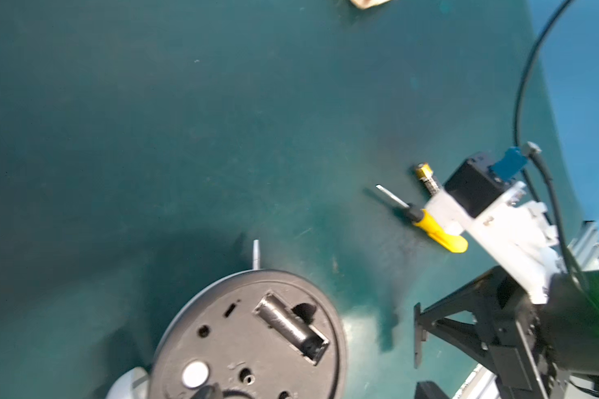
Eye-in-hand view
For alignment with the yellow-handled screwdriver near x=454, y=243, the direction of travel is right.
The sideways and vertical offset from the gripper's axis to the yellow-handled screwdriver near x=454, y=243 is 0.147 m to the right and 0.061 m down.
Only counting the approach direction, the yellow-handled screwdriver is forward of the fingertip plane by 0.199 m.
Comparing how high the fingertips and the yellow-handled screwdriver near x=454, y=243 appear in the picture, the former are lower.
